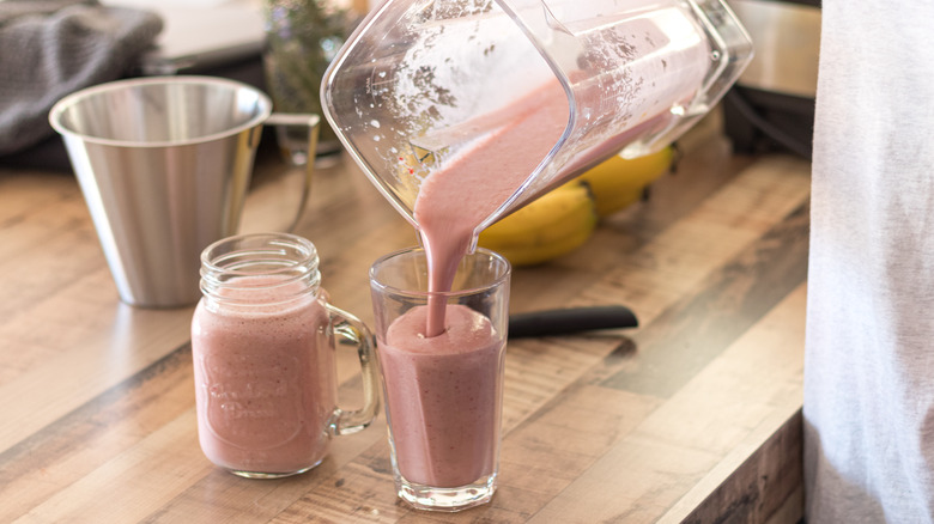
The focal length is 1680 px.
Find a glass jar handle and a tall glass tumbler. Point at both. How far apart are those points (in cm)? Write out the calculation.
Glass jar handle: pixel (367, 371), depth ~ 97.9 cm
Tall glass tumbler: pixel (442, 377), depth ~ 90.5 cm
Offset across the image ~ 4.5 cm
Depth offset = 97.9 - 90.5 = 7.4 cm
Straight-line distance = sqrt(offset across the image**2 + depth offset**2) = sqrt(4.5**2 + 7.4**2) = 8.7 cm
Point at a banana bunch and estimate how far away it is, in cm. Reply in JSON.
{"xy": [574, 208], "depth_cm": 123.5}
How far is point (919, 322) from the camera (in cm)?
95.4
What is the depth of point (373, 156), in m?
0.940
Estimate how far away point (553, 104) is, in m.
0.886
